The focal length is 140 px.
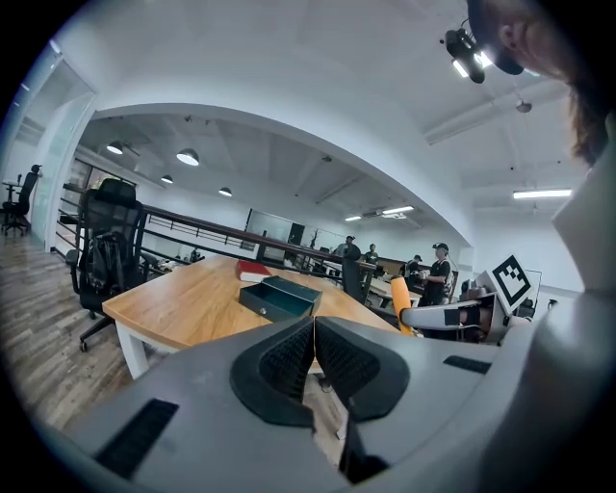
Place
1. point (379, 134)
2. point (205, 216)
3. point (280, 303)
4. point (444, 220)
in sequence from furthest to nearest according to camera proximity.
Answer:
point (205, 216)
point (444, 220)
point (379, 134)
point (280, 303)

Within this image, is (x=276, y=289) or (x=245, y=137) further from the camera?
(x=245, y=137)

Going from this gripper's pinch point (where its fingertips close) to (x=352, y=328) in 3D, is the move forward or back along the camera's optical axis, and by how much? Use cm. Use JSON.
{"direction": "back", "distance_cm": 2.1}

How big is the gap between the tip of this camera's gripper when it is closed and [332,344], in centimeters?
2.8

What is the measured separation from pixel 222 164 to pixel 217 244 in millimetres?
3276

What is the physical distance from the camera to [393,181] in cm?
172.5

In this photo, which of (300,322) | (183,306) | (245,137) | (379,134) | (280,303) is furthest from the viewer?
(245,137)

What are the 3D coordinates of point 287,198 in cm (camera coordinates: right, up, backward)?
(-99.7, 203.0, -596.6)

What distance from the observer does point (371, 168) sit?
1.64 metres

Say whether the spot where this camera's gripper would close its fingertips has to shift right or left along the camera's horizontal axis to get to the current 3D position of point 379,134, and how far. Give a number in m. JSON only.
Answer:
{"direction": "right", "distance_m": 0.970}

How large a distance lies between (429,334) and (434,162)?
344.2cm

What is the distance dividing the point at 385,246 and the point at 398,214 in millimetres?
1741

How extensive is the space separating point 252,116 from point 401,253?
5.89m

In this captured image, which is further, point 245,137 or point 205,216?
point 205,216

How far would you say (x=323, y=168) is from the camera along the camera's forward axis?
399.5 centimetres

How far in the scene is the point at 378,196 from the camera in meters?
4.59

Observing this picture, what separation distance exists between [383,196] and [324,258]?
4203 millimetres

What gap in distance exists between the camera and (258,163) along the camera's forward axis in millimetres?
4344

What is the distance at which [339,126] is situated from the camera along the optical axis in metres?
1.44

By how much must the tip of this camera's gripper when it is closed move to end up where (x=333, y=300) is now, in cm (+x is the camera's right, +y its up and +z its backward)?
(12.1, -25.6, -68.4)

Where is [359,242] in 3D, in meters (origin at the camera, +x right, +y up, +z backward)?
(2.124, 0.194, -6.177)

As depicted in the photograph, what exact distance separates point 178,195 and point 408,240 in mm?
9104

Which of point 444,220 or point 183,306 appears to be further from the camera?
point 444,220

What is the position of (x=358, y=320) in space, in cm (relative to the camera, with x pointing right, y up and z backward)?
(21.3, -32.9, -59.3)

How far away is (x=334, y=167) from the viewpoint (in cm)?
378.9

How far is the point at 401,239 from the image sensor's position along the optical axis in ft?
16.98

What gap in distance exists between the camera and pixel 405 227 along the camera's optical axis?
5130 mm
